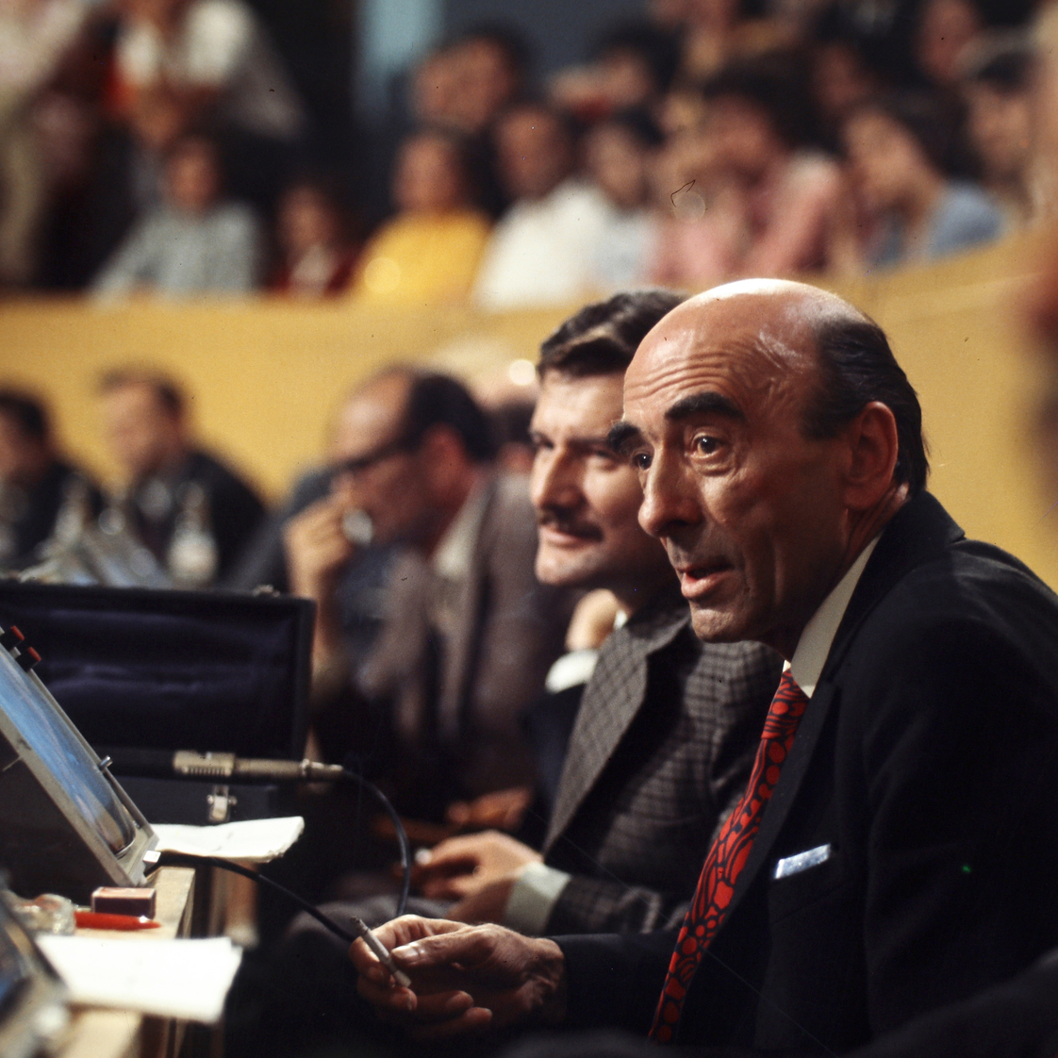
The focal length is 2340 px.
How far is the black cable at (263, 882) from me, looking through this camera? Answer: About 1.68 m.
Measure the straight-line distance from the black cable at (263, 882) to the open black case at (172, 679). Answer: About 0.26 m.
